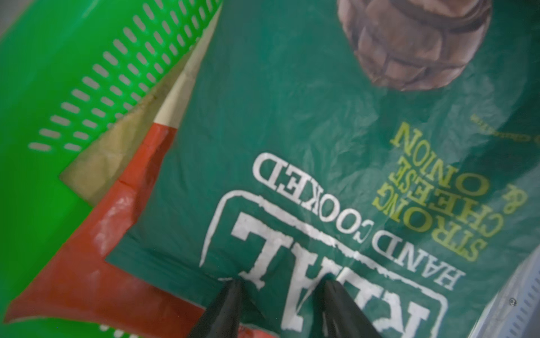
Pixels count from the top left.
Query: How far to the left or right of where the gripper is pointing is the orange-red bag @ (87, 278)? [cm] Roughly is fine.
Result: left by 8 cm
